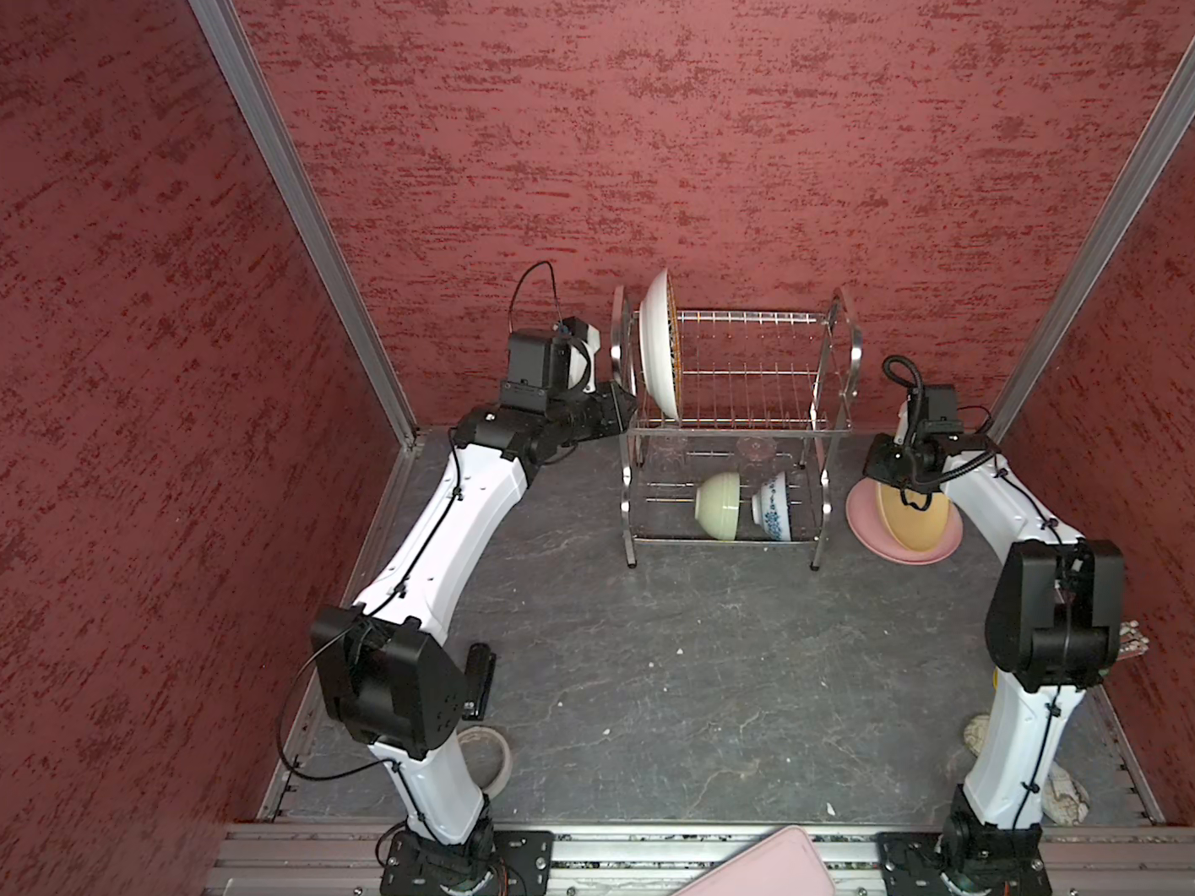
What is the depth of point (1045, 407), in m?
1.111
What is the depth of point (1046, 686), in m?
0.573
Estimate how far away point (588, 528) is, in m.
1.087
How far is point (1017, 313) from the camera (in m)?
1.061
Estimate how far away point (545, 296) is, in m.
1.025
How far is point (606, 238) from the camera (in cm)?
94.3
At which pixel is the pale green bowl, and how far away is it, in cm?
(716, 503), 94.8 cm
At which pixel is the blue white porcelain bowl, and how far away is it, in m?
(770, 508), 0.946 m
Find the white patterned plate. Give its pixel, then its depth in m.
(655, 322), 0.749 m
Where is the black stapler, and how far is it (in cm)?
(481, 659), 90.5 cm
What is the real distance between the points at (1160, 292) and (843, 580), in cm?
60.7
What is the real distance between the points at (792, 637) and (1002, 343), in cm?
65.8
